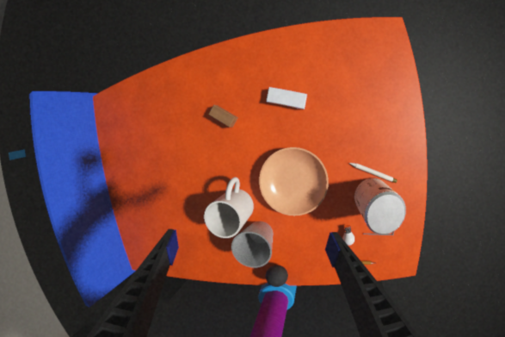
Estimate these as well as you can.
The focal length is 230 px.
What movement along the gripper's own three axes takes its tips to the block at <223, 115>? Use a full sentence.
The hand-frame displacement from the fingertips to the block at <223, 115> is 1.8 in to the left, 1.4 in up and 13.4 in forward.
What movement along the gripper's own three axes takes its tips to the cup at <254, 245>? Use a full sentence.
The hand-frame displacement from the fingertips to the cup at <254, 245> is 0.8 in to the right, 9.2 in down and 11.0 in forward.
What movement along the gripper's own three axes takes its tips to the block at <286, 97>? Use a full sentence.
The hand-frame displacement from the fingertips to the block at <286, 97> is 2.9 in to the right, 3.0 in up and 12.4 in forward.
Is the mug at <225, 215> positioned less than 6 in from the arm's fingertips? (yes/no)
No.
